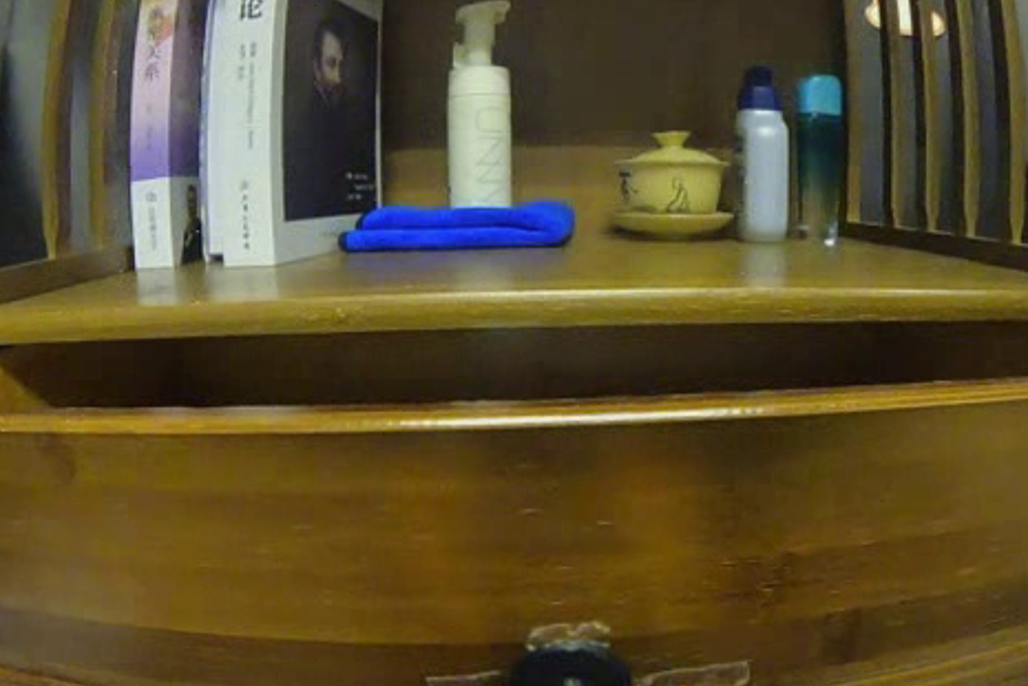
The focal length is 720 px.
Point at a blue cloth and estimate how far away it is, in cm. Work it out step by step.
Position in the image: (399, 224)
Edges: (354, 229), (573, 223)
Apparent size = √((573 - 354)² + (229 - 223)²) = 219 px
Actual size ≈ 13.8 cm
Distance from the camera = focal length · actual size / apparent size = 720 · 13.8 / 219 = 45.4 cm
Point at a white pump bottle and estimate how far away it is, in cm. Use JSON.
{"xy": [478, 91], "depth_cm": 44.9}
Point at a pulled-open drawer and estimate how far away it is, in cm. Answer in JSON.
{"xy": [173, 552], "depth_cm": 14.1}
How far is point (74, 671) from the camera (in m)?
0.15
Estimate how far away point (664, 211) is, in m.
0.47
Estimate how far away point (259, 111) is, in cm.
34.3
